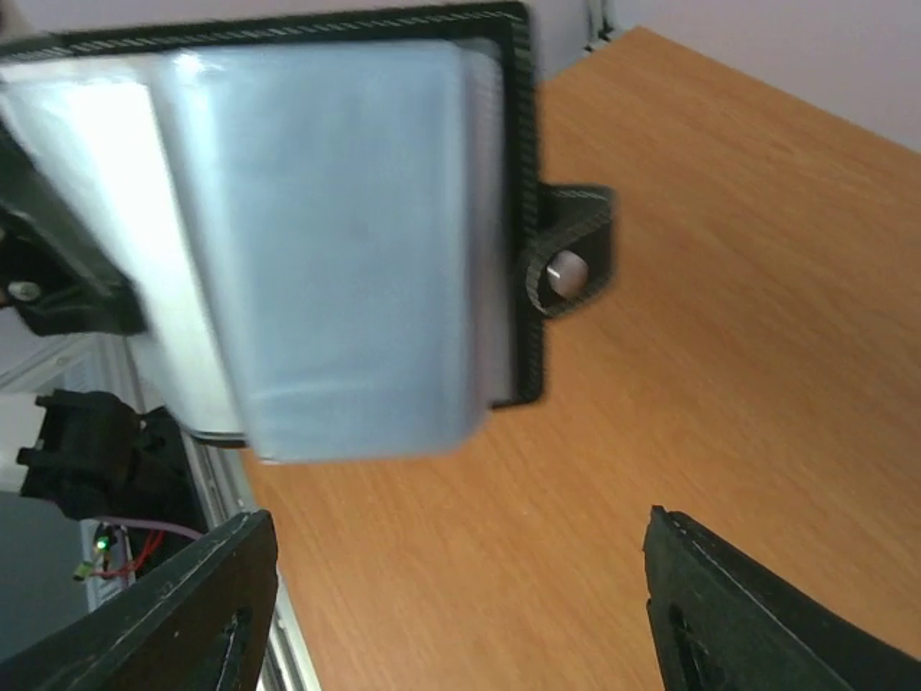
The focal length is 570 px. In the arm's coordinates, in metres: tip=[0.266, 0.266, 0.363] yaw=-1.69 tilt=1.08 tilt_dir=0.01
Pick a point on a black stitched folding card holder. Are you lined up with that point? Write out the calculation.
Black stitched folding card holder: at (302, 205)
Spot straight below the gripper: (588, 689)
Error right in the image ≈ -0.029 m
Error up in the image ≈ 0.065 m
Image right, in the arm's axes = (cos(yaw), sin(yaw)) = (cos(-1.69), sin(-1.69)) = (-0.119, -0.993)
Image up, in the arm's axes = (-sin(yaw), cos(yaw)) = (0.993, -0.119)
Move = error right * image right + error up * image up = -0.029 * (-0.119, -0.993) + 0.065 * (0.993, -0.119) = (0.068, 0.021) m
Target = tip + move = (0.266, 0.266) + (0.068, 0.021) = (0.334, 0.287) m
Length of the move = sqrt(0.068^2 + 0.021^2) = 0.071 m
Lined up (within 0.02 m)? 0.071 >= 0.02, so no
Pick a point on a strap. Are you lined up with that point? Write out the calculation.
Strap: at (570, 258)
Spot straight below the gripper: (588, 689)
Error right in the image ≈ 0.025 m (measured parallel to the ground, though from here the point appears left of the landing spot)
Error up in the image ≈ 0.064 m
Image right, in the arm's axes = (cos(yaw), sin(yaw)) = (cos(-1.69), sin(-1.69)) = (-0.119, -0.993)
Image up, in the arm's axes = (-sin(yaw), cos(yaw)) = (0.993, -0.119)
Move = error right * image right + error up * image up = 0.025 * (-0.119, -0.993) + 0.064 * (0.993, -0.119) = (0.061, -0.032) m
Target = tip + move = (0.266, 0.266) + (0.061, -0.032) = (0.327, 0.234) m
Length of the move = sqrt(0.061^2 + (-0.032)^2) = 0.069 m
Lined up (within 0.02 m)? 0.069 >= 0.02, so no
